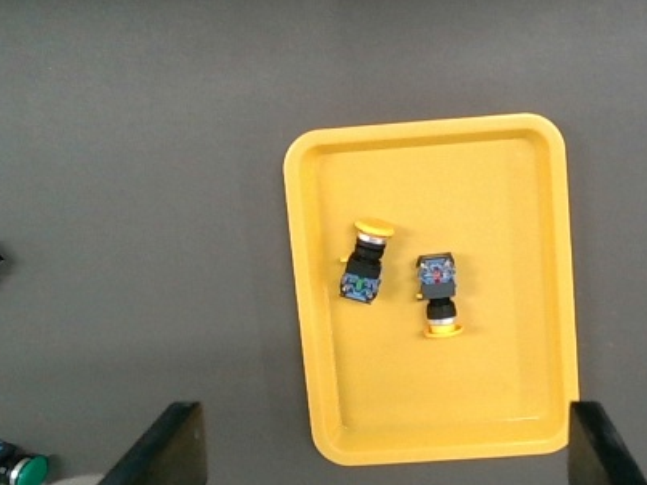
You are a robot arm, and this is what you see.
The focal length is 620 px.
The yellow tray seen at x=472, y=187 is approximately 26.5 cm in width.
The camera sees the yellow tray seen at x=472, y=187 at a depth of 61.2 cm.
